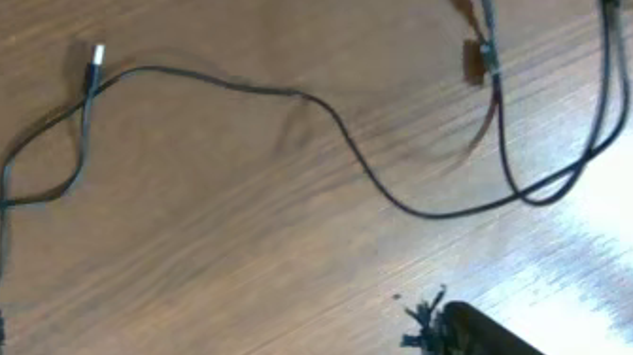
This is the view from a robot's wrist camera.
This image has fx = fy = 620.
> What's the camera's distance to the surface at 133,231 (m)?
0.386 m from the camera.
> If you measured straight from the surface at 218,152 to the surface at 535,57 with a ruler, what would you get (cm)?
That's roughly 23.9 cm.
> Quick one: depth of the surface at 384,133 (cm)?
Depth: 43.0 cm.
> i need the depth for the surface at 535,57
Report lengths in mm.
Roughly 459 mm.
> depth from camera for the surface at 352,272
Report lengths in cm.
Roughly 43.0 cm from the viewpoint.
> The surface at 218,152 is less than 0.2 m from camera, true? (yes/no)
no
